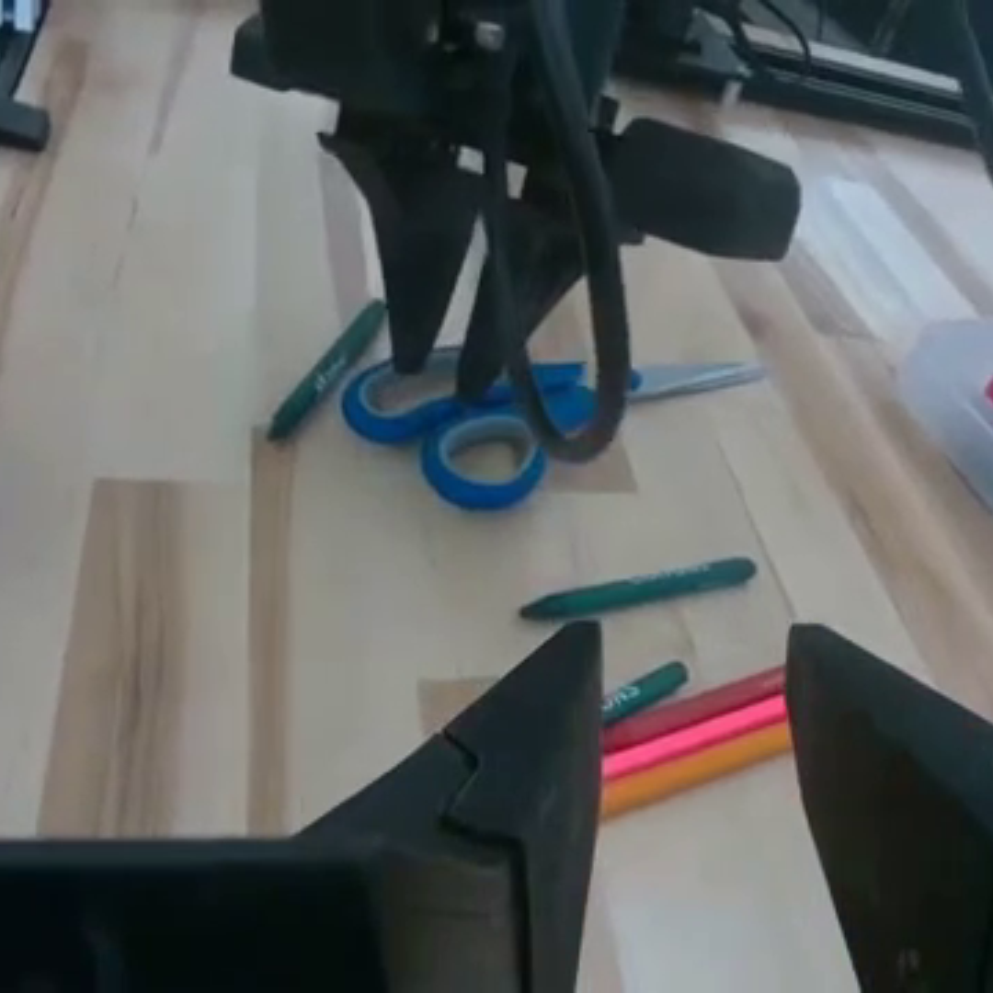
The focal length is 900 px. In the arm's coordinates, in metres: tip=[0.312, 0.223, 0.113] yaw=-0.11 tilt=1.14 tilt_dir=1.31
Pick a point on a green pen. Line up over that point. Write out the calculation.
Green pen: pixel (619, 594)
Going straight down, the gripper lands at: (478, 972)
Offset right in the picture ≈ 0.034 m
Offset up in the picture ≈ 0.114 m
Picture right, in the arm's axes = (cos(yaw), sin(yaw)) = (cos(-0.11), sin(-0.11)) = (0.994, -0.110)
Picture up, in the arm's axes = (-sin(yaw), cos(yaw)) = (0.110, 0.994)
Move = offset right · picture right + offset up · picture up = 0.034 · (0.994, -0.110) + 0.114 · (0.110, 0.994) = (0.046, 0.110) m
Goal = tip + move = (0.312, 0.223) + (0.046, 0.110) = (0.358, 0.333) m
Length of the move = √(0.046² + 0.110²) = 0.119 m
Lined up before the move (within 0.02 m)? 0.119 ≥ 0.02, so no
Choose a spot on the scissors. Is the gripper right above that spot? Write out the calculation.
Scissors: pixel (459, 426)
Going straight down, the gripper lands at: (478, 972)
Offset right in the picture ≈ -0.025 m
Offset up in the picture ≈ 0.171 m
Picture right, in the arm's axes = (cos(yaw), sin(yaw)) = (cos(-0.11), sin(-0.11)) = (0.994, -0.110)
Picture up, in the arm's axes = (-sin(yaw), cos(yaw)) = (0.110, 0.994)
Move = offset right · picture right + offset up · picture up = -0.025 · (0.994, -0.110) + 0.171 · (0.110, 0.994) = (-0.006, 0.173) m
Goal = tip + move = (0.312, 0.223) + (-0.006, 0.173) = (0.306, 0.396) m
Length of the move = √((-0.006)² + 0.173²) = 0.173 m
Lined up (within 0.02 m)? 0.173 ≥ 0.02, so no
